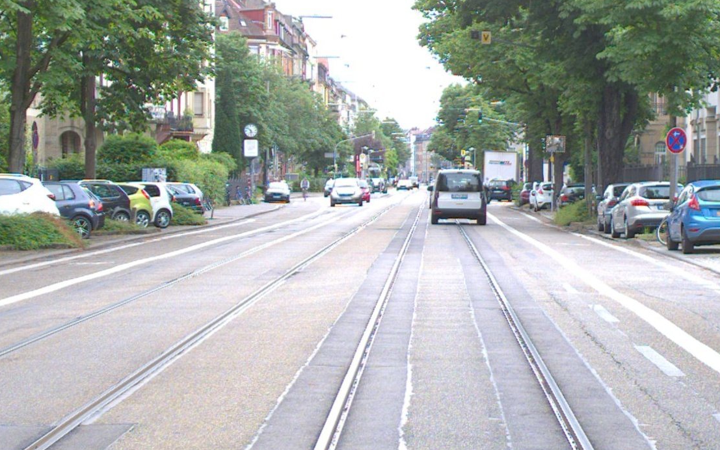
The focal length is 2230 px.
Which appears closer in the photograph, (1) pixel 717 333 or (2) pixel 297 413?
(2) pixel 297 413

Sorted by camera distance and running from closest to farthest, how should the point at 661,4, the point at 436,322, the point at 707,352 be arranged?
the point at 707,352 < the point at 436,322 < the point at 661,4

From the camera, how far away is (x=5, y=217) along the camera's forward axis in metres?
47.1

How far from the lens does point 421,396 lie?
50.9 ft

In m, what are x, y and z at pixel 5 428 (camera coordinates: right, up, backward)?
(-2.16, -1.24, -13.70)

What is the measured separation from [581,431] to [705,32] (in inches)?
1541

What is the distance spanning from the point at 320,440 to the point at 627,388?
385 centimetres

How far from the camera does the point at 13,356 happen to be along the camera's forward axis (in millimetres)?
18848

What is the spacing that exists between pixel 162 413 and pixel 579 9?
52.0 m

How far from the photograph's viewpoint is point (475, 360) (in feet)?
60.4

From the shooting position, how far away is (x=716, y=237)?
44067mm

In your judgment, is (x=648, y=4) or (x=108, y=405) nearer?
(x=108, y=405)

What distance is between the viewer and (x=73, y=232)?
47.8 metres

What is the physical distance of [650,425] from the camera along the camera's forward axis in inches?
543

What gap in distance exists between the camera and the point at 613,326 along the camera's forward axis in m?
22.7

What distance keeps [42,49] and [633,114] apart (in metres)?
20.8

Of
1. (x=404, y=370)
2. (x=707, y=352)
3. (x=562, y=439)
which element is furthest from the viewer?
(x=707, y=352)

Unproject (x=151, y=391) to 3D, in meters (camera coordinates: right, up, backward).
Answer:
(-1.49, -1.17, -15.93)

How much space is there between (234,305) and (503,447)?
13.4 meters

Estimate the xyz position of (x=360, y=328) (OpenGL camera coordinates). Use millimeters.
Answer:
(-3, -1029, -22293)

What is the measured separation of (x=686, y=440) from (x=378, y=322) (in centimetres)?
1036

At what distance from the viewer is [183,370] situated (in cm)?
1775

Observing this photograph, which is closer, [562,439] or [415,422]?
[562,439]
